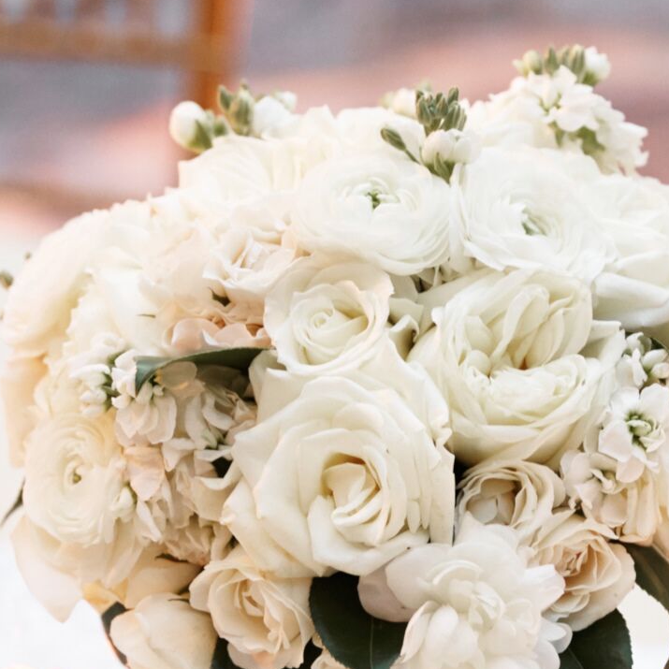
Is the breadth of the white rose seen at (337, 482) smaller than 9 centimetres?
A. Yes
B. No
A. Yes
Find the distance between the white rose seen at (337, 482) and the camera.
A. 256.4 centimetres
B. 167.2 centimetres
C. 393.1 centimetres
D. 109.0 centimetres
D. 109.0 centimetres
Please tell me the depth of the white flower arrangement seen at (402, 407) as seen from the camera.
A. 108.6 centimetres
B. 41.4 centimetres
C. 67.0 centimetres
A. 108.6 centimetres
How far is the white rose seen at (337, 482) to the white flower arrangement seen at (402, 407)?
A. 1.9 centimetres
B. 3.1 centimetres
B. 3.1 centimetres
